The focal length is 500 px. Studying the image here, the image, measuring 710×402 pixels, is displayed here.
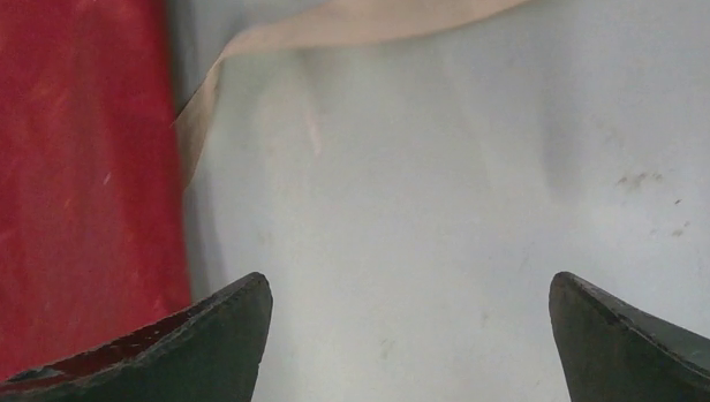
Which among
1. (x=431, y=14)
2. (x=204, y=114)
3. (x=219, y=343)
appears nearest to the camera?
(x=219, y=343)

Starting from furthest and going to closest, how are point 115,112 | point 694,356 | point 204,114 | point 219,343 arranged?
point 204,114 > point 115,112 > point 219,343 > point 694,356

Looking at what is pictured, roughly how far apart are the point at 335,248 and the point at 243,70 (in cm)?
8.5

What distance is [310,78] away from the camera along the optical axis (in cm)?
20.5

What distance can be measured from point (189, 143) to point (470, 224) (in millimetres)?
135

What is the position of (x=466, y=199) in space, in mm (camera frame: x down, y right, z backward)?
(0, 42, -182)

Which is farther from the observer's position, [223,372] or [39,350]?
[39,350]

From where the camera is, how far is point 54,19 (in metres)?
0.206

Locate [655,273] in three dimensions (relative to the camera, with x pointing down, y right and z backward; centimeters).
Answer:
(2.4, 10.1, -15.5)

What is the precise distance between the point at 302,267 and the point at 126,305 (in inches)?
2.86

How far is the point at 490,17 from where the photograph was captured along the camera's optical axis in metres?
0.170

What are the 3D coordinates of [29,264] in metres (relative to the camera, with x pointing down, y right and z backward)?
(0.029, -0.143, -0.234)

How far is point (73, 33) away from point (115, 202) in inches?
2.58

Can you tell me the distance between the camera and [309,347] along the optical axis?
0.224 m

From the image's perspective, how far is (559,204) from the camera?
166mm

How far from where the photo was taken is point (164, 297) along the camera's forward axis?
21.3cm

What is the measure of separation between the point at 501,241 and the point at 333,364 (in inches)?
3.76

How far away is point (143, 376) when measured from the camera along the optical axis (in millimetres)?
84

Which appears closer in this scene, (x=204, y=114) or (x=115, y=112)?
(x=115, y=112)

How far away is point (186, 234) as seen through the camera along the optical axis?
247mm

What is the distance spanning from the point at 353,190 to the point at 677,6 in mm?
128

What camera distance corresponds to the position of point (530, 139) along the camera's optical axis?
16.9 cm
